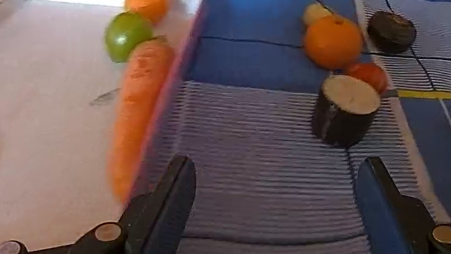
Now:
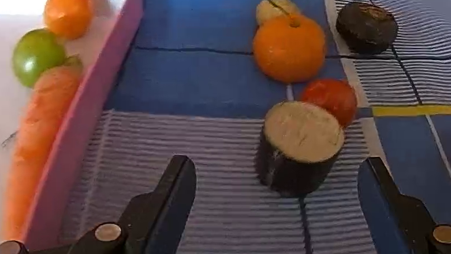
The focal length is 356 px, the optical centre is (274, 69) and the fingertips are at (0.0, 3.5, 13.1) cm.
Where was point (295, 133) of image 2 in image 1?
[346, 94]
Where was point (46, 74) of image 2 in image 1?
[141, 46]
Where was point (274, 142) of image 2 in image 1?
[331, 99]
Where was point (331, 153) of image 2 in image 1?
[373, 109]
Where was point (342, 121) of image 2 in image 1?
[379, 92]
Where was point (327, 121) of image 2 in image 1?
[368, 89]
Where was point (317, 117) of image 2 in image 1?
[361, 86]
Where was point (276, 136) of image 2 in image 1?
[332, 95]
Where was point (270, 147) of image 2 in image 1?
[328, 103]
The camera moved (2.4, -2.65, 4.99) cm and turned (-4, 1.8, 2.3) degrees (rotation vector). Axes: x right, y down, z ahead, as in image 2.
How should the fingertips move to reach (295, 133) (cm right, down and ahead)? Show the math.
Same point in image 1: (346, 94)
Lens distortion: small
With the camera's turn undone = (346, 94) rotated by (4, -1.8, -2.3) degrees = (335, 66)
Disparity in y = 66 - 133 = -67 px
Pixels from centre = 66 - 69 = -3 px
Depth = (focal length * move down - pixels from centre * move ahead) / disparity = (356 * (-2.65) - (-3) * 4.99) / (-67) = (-943.4 - (-14.97)) / (-67) = -928.43 / (-67) = 13.9 cm
Right of the camera = (x - centre x) * depth / focal length = (295 - 274) * 13.9 / 356 = 0.8 cm
Down from the camera = (y - centre y) * depth / focal length = (133 - 69) * 13.9 / 356 = 2.5 cm
From the fingertips = (right, down, depth) - fingertips = (0.8, 2.5, 13.9) - (0.0, 3.5, 13.1) = (0.8, -1.0, 0.8) cm
Would closing now pinch that exact spot? maybe
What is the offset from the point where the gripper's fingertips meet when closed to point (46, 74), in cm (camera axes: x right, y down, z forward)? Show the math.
Same point in image 1: (141, 46)
Lens distortion: too large to triangulate
Depth: about 14.1 cm
Right of the camera: about -10.6 cm
Down from the camera: about 0.3 cm
From the fingertips = (right, down, depth) - fingertips = (-10.6, 0.3, 14.1) - (0.0, 3.5, 13.1) = (-10.6, -3.2, 1.0) cm
Would closing now pinch that exact spot? no
